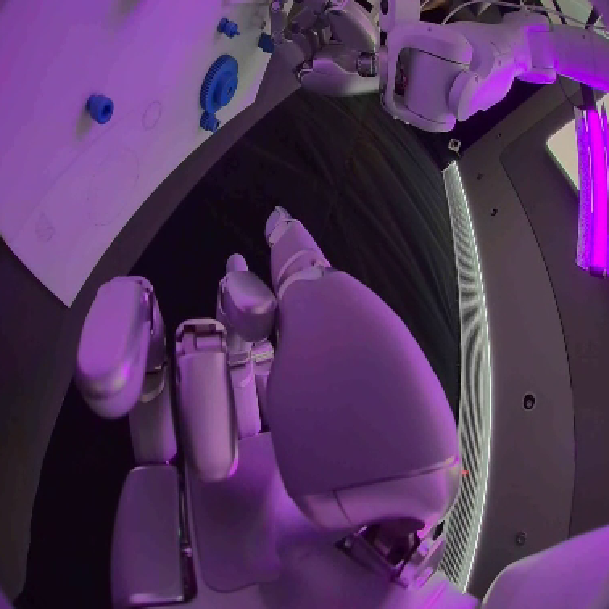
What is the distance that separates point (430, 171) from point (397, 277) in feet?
6.373

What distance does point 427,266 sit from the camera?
121.1cm

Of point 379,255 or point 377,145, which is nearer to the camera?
point 379,255

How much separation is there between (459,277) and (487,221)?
697 mm

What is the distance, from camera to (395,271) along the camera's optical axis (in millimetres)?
973

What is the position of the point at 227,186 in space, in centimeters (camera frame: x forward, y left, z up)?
(57.7, 22.3, 27.9)

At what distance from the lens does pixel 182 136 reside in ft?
0.640

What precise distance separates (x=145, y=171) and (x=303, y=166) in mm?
730

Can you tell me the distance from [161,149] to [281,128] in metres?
0.785

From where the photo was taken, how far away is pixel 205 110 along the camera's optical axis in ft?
0.631

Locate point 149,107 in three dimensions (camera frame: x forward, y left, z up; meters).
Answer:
(0.121, 0.126, 0.130)

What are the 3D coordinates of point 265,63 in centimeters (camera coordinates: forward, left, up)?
(25.4, 5.8, 30.0)

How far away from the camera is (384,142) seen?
1.472 m

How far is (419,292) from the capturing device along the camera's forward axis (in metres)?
1.068

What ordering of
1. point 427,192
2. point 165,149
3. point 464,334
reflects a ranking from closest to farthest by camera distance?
point 165,149 → point 464,334 → point 427,192

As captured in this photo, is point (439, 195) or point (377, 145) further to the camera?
point (439, 195)

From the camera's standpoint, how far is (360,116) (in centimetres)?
138.6

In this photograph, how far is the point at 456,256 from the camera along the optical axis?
1.632 meters

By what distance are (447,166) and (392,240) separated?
2.580 m

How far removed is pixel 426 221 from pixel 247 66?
1.578 metres

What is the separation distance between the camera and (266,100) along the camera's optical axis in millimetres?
386

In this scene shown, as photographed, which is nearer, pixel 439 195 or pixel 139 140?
pixel 139 140

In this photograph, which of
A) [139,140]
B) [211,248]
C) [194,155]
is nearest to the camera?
[139,140]
